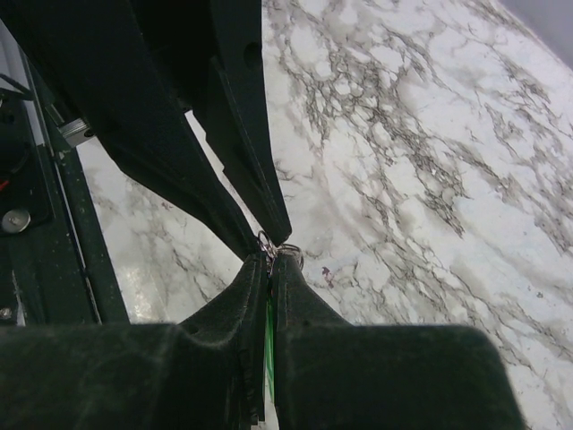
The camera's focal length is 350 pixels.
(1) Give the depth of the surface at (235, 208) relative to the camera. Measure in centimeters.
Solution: 14.1cm.
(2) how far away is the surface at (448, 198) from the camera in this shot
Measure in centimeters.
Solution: Roughly 43.6cm from the viewpoint.
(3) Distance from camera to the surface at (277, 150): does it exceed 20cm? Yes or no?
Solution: yes
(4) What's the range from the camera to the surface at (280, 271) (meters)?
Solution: About 0.120m from the camera.
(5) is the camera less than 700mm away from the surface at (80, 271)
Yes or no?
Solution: yes
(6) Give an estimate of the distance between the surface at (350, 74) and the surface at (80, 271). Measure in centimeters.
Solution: About 43.3cm.
